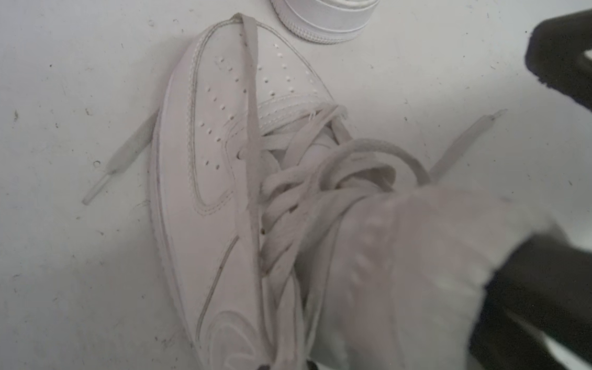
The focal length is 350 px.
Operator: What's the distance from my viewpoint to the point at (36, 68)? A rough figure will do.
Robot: The z-distance from the camera to the point at (36, 68) is 185 millimetres.
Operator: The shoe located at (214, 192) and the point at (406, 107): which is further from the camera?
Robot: As for the shoe located at (214, 192) and the point at (406, 107), the farther away is the point at (406, 107).
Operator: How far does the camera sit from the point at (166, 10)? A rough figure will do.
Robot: The point at (166, 10) is at a depth of 227 millimetres.
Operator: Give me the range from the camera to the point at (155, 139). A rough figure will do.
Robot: The depth of the point at (155, 139) is 182 millimetres.
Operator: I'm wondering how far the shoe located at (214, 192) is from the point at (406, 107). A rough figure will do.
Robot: distance from the point at (406, 107) to the shoe located at (214, 192) is roughly 188 millimetres
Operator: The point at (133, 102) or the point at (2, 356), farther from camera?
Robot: In terms of distance to the camera, between the point at (133, 102) and the point at (2, 356) the larger belongs to the point at (133, 102).
